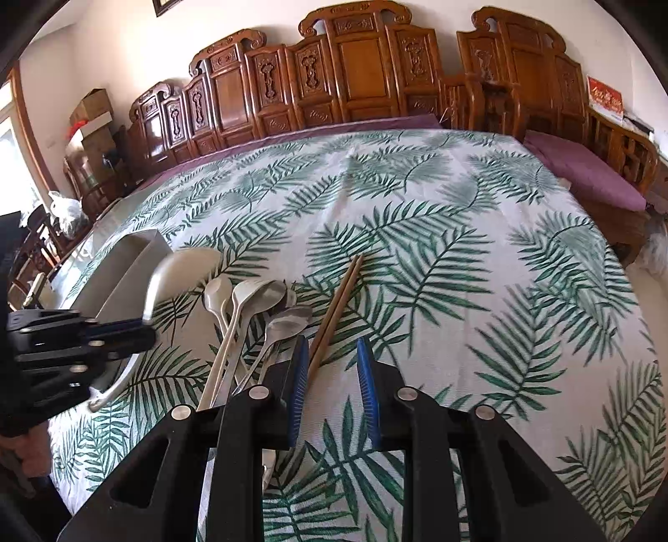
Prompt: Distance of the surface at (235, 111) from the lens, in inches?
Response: 42.2 in.

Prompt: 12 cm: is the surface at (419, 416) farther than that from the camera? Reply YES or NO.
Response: NO.

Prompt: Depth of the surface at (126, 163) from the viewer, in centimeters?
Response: 131.2 cm.

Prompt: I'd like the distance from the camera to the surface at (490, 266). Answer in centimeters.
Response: 19.2 cm.

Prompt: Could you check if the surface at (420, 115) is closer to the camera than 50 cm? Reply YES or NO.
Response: NO.

